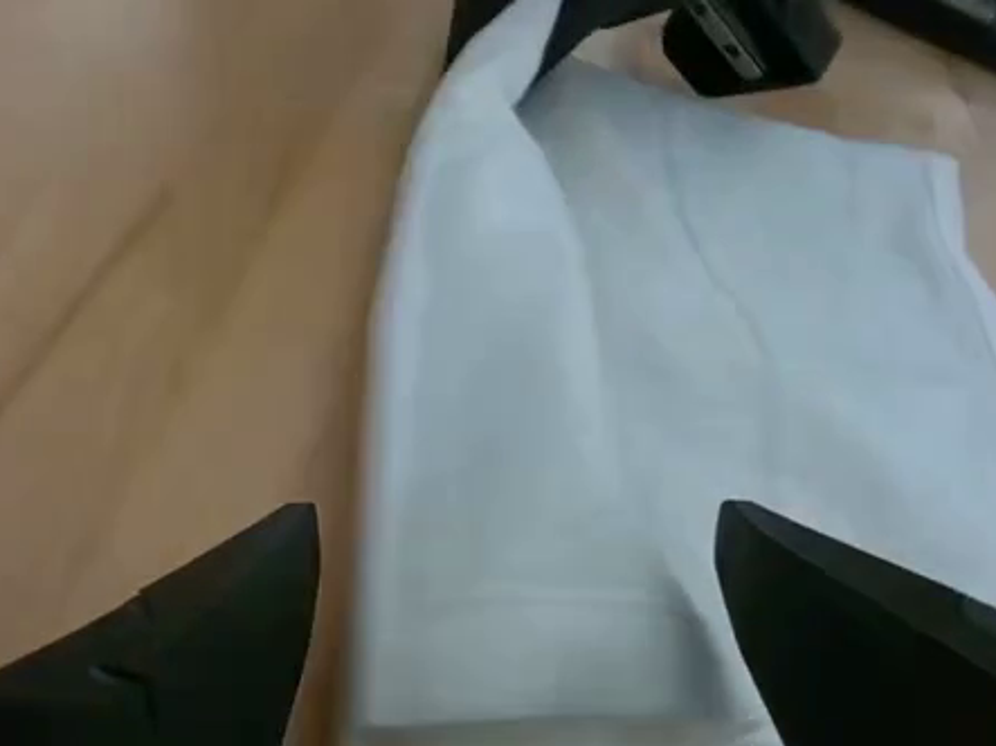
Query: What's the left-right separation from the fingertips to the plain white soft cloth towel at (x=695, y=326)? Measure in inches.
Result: right by 2.1in
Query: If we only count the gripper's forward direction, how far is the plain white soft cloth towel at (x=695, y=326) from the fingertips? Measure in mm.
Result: 95mm
